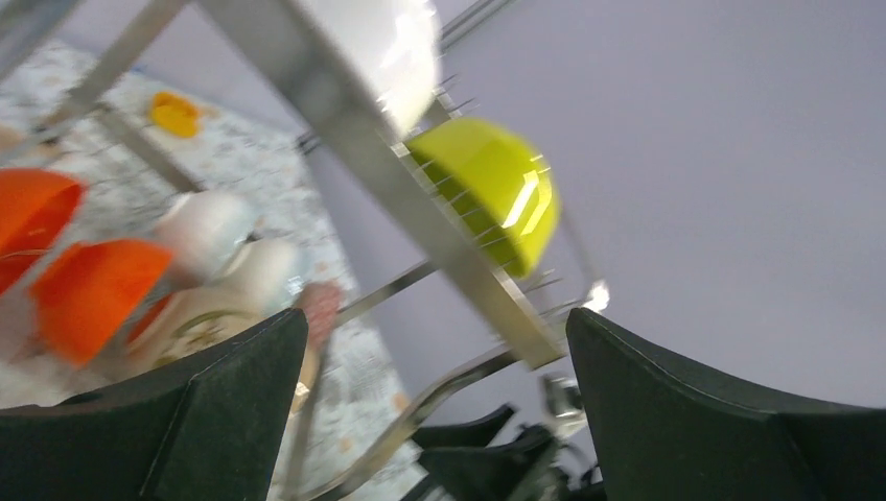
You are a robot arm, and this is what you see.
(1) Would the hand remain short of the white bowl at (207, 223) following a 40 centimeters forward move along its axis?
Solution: No.
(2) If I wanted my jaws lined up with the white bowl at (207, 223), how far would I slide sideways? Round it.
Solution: Left by 23 centimeters.
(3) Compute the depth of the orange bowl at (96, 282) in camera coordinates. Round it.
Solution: About 32 centimeters.
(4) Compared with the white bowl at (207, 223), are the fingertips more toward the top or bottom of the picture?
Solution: Bottom.
